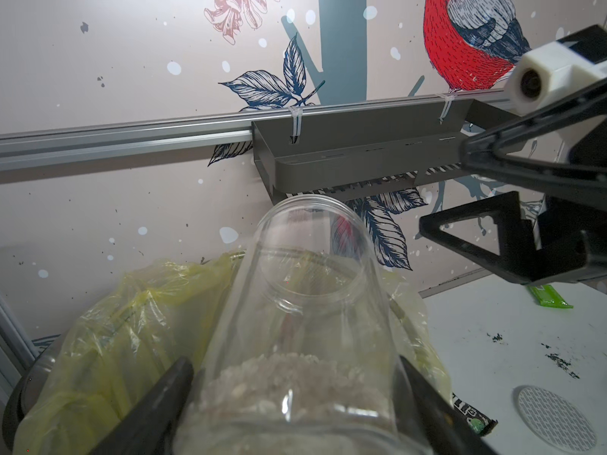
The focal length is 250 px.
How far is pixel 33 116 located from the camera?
0.291 m

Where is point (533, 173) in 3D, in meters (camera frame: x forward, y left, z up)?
(0.115, -0.099, 0.022)

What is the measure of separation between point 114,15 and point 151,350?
36.5cm

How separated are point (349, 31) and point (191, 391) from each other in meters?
0.486

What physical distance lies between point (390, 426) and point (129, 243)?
0.444 meters

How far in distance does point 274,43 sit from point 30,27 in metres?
0.289

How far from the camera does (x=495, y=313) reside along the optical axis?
23.52 inches

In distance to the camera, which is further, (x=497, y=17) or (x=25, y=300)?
(x=497, y=17)

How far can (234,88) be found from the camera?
1.226 ft

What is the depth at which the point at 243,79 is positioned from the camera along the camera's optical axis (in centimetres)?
37.4

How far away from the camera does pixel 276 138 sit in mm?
369

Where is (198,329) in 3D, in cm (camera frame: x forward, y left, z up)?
(27.7, 11.6, -10.4)

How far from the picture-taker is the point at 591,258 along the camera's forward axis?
14.8cm

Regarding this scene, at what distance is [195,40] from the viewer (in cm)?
33.4

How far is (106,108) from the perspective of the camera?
318mm

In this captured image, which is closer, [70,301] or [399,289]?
[399,289]

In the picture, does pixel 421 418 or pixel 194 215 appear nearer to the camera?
pixel 421 418

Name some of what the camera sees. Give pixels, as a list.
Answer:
- moldy rice [282, 378]
- wide clear jar [305, 275]
